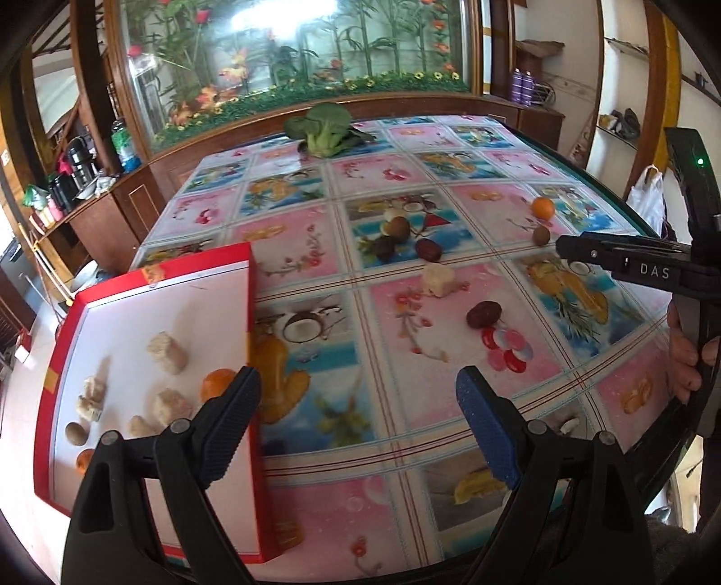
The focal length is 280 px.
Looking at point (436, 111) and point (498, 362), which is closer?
point (498, 362)

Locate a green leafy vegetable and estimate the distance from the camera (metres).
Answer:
[322, 131], 0.417 metres

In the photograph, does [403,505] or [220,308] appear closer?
[403,505]

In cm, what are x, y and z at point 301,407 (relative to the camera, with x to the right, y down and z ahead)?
(-3.7, 7.3, 16.9)

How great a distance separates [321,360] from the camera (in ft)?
0.63

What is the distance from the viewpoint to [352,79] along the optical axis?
3.409 feet

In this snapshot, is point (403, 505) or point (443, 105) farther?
point (443, 105)

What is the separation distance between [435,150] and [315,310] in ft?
1.31

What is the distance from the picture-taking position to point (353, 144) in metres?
0.46

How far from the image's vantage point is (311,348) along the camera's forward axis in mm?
200

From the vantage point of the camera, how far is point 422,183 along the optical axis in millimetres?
353

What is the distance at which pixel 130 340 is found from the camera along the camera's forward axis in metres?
0.20

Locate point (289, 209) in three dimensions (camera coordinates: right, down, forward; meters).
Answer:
(-0.088, -0.113, 0.336)

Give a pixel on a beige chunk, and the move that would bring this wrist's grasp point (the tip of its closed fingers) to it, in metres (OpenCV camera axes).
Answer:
(438, 280), offset (0.064, -0.048, 0.083)

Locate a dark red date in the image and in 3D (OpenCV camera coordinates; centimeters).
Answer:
(483, 314), at (9.3, 1.3, 19.0)

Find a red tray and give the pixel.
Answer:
[246, 316]

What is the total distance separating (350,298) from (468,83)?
5.190 feet

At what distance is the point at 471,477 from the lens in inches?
4.95

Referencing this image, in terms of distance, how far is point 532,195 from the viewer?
327mm

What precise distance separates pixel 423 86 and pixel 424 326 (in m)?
1.46

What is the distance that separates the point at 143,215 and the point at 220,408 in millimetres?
1544
